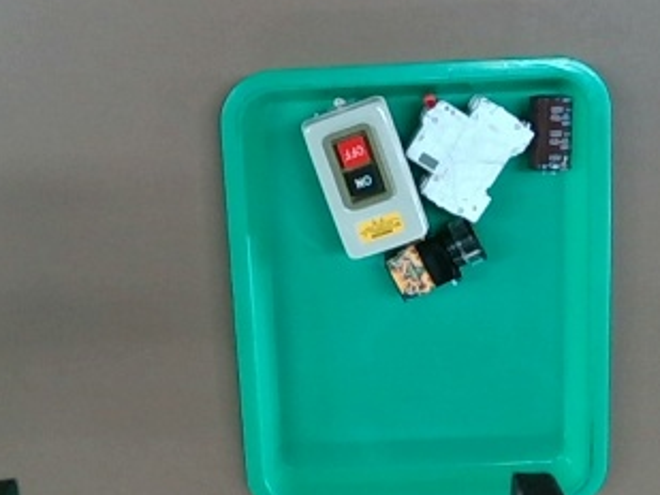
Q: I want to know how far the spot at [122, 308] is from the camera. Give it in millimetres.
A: 622
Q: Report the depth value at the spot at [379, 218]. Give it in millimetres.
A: 551
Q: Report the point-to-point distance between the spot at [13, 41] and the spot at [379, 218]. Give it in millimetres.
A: 287
